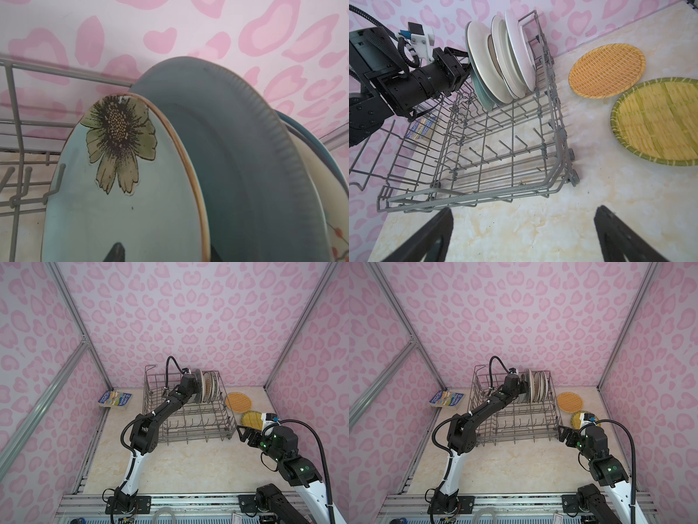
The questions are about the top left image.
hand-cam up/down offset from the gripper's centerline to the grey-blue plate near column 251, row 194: up by 3 cm
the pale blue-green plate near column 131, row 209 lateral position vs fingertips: left by 2 cm
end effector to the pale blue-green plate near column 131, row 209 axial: 4 cm
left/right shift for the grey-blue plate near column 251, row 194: right by 4 cm
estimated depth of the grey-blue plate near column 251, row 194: 9 cm
